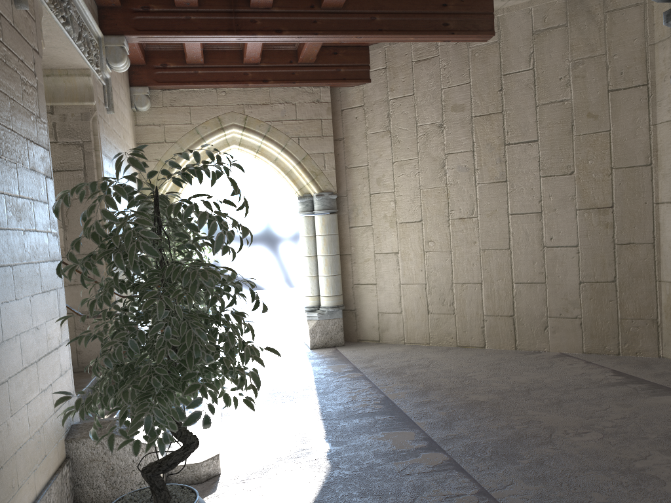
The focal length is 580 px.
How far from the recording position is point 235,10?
4699mm

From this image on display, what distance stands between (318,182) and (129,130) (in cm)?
205

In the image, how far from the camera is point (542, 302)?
5.64 metres

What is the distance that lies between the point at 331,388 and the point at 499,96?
3263 mm

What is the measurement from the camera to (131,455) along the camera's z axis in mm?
2796

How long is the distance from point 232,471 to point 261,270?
5.27 metres

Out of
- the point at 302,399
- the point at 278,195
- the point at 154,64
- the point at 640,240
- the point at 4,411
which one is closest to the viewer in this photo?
the point at 4,411

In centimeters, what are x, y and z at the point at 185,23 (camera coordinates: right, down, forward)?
(-119, -204, 463)

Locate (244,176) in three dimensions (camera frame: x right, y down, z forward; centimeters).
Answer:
(-128, -144, 821)

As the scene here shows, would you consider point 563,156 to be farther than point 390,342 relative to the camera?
No

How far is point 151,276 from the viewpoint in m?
2.03

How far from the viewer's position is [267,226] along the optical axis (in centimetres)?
831

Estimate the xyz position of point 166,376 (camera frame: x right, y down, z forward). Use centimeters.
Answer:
(-57, 33, 195)

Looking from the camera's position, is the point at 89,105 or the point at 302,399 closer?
the point at 89,105

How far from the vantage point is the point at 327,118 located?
6510 millimetres

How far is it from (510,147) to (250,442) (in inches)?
149

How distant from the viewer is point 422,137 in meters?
6.17

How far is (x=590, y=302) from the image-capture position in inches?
213

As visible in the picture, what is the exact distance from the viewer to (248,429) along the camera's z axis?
12.8 ft

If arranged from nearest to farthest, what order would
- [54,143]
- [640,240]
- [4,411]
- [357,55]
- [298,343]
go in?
[4,411] → [54,143] → [640,240] → [357,55] → [298,343]

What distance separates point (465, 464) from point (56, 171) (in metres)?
3.35

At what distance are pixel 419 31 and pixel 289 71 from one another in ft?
5.81
